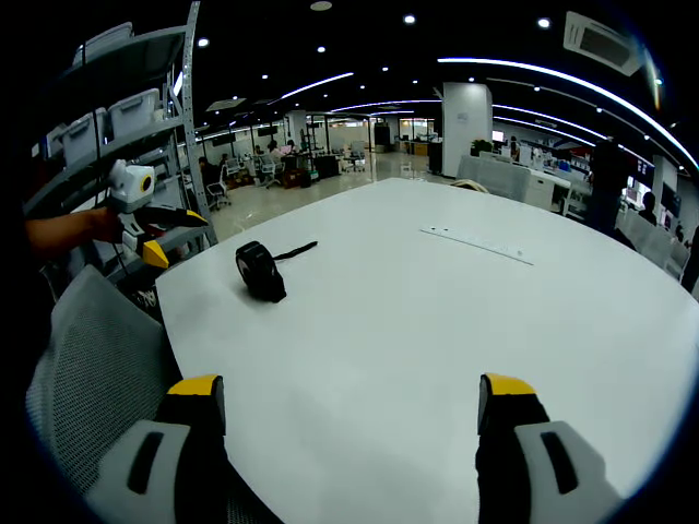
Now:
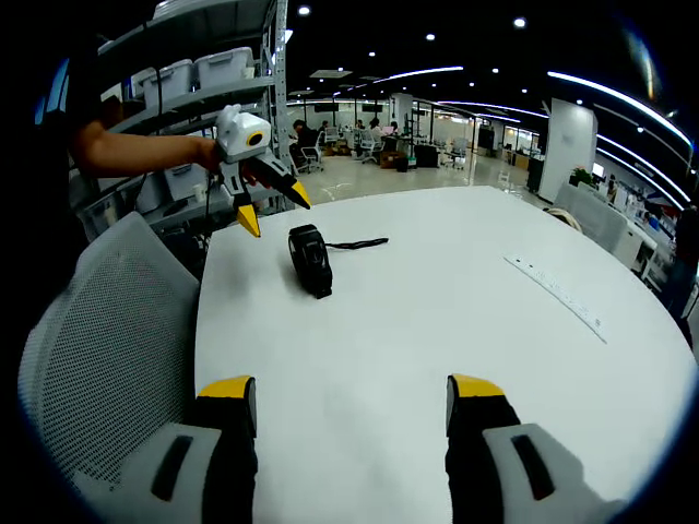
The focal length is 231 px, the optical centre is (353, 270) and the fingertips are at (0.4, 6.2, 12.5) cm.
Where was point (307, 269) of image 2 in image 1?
[258, 280]
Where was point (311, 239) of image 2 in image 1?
[258, 251]
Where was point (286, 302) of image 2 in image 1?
[247, 313]
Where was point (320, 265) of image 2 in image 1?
[270, 273]
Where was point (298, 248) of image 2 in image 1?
[248, 262]
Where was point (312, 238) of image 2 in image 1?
[259, 250]
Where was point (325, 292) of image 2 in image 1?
[281, 295]
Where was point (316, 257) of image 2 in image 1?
[266, 265]
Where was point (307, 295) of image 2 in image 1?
[264, 302]
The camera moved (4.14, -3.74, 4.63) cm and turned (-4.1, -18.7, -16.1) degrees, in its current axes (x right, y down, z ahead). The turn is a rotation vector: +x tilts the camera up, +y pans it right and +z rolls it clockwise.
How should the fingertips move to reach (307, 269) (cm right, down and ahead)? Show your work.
In image 1: (258, 280)
Lens distortion: too large to triangulate
Depth ≈ 32.1 cm
Right of the camera ≈ -6.6 cm
Down from the camera ≈ -0.1 cm
From the fingertips = (right, down, depth) − fingertips = (-6.6, -0.1, 32.1) − (0.4, 6.2, 12.5) = (-7.0, -6.3, 19.6) cm
Would the fingertips close on that exact spot? no
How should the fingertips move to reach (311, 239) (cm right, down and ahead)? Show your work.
In image 1: (258, 251)
Lens distortion: too large to triangulate
Depth ≈ 31.9 cm
Right of the camera = (x − centre x) × depth / focal length = (311 − 353) × 31.9 / 231 = -5.8 cm
Down from the camera = (y − centre y) × depth / focal length = (239 − 270) × 31.9 / 231 = -4.3 cm
From the fingertips = (right, down, depth) − fingertips = (-5.8, -4.3, 31.9) − (0.4, 6.2, 12.5) = (-6.2, -10.5, 19.4) cm
Would the fingertips close on that exact spot? no
